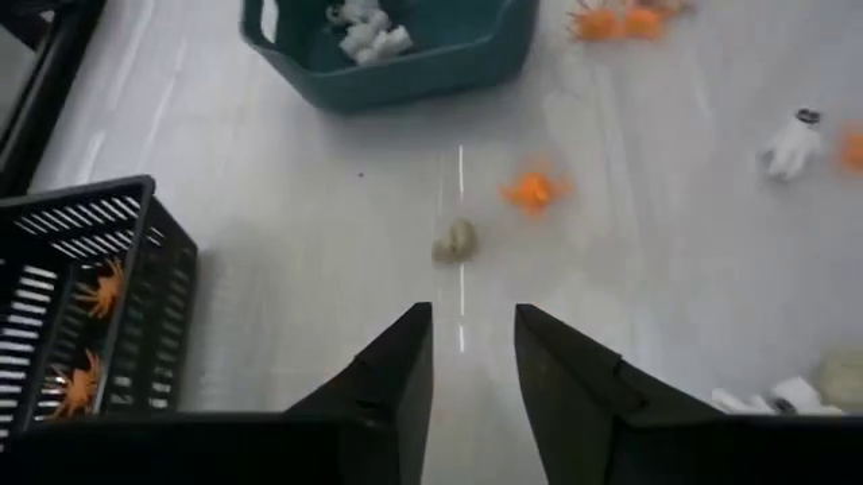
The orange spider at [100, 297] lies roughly 232 millimetres from the fingertips.
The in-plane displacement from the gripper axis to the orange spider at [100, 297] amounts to 194 millimetres to the left and 52 millimetres down.
